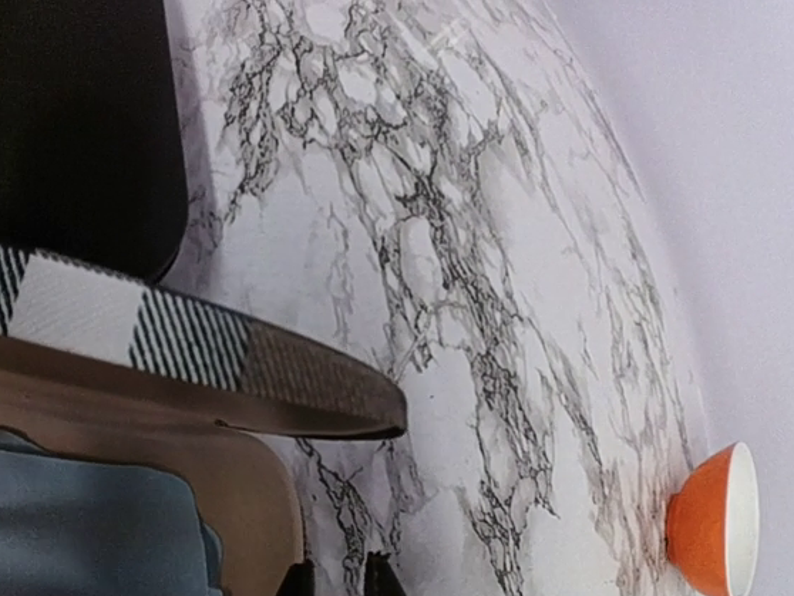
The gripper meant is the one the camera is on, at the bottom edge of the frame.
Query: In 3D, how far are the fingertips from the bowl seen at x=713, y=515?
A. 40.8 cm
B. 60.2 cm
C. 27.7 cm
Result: C. 27.7 cm
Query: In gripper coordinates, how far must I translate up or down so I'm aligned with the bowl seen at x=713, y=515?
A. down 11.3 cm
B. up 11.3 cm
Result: A. down 11.3 cm
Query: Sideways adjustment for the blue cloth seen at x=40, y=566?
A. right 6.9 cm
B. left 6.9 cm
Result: B. left 6.9 cm
